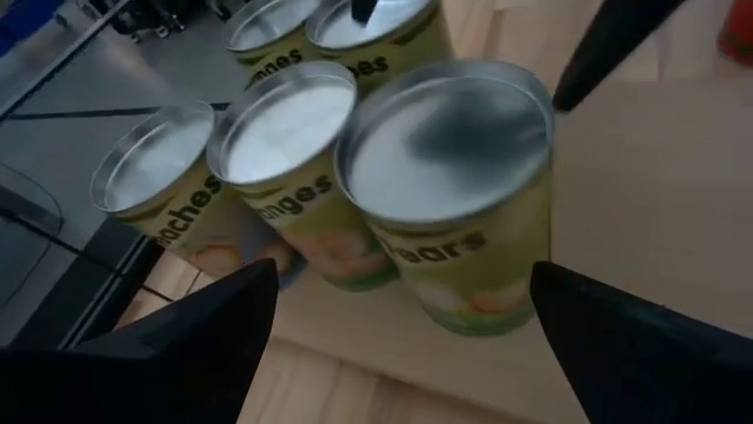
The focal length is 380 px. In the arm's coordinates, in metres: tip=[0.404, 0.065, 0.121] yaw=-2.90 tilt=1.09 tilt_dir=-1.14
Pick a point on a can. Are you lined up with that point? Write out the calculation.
Can: pixel (447, 201)
Spot straight below the gripper: (465, 374)
Gap right in the image ~ 0.014 m (measured parallel to the ground, though from here the point appears left of the landing spot)
Gap up in the image ~ 0.016 m
Image right, in the arm's axes = (cos(yaw), sin(yaw)) = (cos(-2.90), sin(-2.90)) = (-0.971, -0.239)
Image up, in the arm's axes = (-sin(yaw), cos(yaw)) = (0.239, -0.971)
Move = gap right * image right + gap up * image up = 0.014 * (-0.971, -0.239) + 0.016 * (0.239, -0.971) = (-0.010, -0.019) m
Goal = tip + move = (0.404, 0.065) + (-0.010, -0.019) = (0.394, 0.046) m
Distance to move = sqrt((-0.010)**2 + (-0.019)**2) = 0.021 m
Lined up (within 0.02 m)? 0.021 >= 0.02, so no
